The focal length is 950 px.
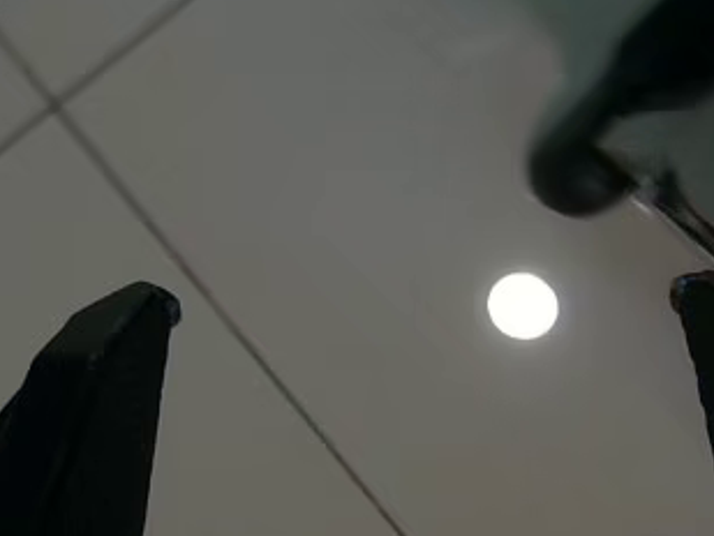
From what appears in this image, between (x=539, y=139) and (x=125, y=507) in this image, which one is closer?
(x=125, y=507)

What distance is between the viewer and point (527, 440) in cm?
69.3

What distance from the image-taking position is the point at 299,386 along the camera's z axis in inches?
27.19

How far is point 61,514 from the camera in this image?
0.245 ft

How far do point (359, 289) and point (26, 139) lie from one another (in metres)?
0.248

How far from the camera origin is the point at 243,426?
0.705 meters

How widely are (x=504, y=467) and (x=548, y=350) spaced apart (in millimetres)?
96

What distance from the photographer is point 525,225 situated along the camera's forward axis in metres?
0.639

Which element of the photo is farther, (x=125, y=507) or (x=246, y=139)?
(x=246, y=139)

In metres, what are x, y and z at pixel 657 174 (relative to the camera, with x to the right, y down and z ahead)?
(0.167, -0.053, 0.525)

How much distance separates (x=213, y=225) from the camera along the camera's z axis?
25.17 inches

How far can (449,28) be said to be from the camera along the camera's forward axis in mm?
587

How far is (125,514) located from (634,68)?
21.42 inches

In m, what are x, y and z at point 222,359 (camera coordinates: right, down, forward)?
(-0.097, 0.064, 0.689)

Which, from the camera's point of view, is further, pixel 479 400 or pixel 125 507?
pixel 479 400

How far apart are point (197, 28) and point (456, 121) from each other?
0.178 metres

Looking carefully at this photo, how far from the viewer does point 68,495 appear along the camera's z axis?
76 mm

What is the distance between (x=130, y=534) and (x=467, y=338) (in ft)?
1.913

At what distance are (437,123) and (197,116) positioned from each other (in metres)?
0.158

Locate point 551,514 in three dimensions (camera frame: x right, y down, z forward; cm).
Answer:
(14.0, 17.7, 70.6)

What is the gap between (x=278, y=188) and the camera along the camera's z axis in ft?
2.070
